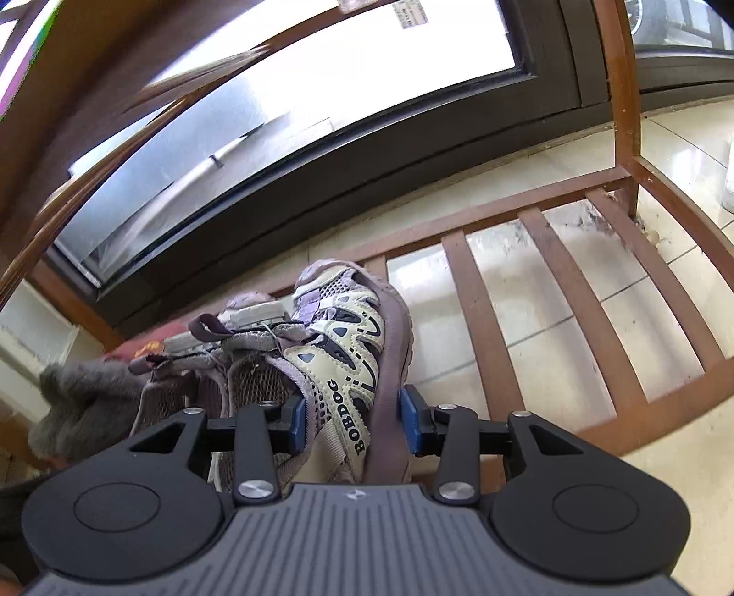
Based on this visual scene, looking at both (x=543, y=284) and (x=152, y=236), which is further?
(x=152, y=236)

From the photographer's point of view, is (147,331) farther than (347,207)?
Yes

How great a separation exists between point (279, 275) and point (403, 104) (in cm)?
26.6

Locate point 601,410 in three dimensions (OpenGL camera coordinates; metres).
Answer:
(0.156, -0.066, -0.178)

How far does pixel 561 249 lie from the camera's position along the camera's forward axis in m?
0.211

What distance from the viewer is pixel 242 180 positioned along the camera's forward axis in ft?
1.315

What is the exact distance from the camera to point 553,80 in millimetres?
317

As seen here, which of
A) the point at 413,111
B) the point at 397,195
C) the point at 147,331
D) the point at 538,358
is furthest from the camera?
the point at 147,331

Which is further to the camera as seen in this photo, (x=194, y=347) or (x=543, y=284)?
(x=543, y=284)

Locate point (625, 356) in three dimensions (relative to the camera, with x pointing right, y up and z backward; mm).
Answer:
(144, -25, -146)

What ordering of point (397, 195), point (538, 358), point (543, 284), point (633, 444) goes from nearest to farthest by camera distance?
point (633, 444)
point (538, 358)
point (543, 284)
point (397, 195)

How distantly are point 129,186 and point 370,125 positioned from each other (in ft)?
1.107

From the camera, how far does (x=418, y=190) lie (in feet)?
1.356

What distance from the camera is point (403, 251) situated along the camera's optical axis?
0.912ft

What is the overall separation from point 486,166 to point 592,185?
185 mm

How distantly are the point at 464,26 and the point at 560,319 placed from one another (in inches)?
13.86

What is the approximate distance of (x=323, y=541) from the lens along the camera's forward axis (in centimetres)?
4.4

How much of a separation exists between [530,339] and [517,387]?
3.17 inches

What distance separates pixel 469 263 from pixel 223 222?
12.40 inches

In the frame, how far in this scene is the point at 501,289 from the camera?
10.79 inches

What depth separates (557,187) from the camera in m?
0.246

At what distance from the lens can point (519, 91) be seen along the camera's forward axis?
1.081ft

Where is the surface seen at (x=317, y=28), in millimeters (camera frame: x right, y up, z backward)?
(-31, 185, -165)
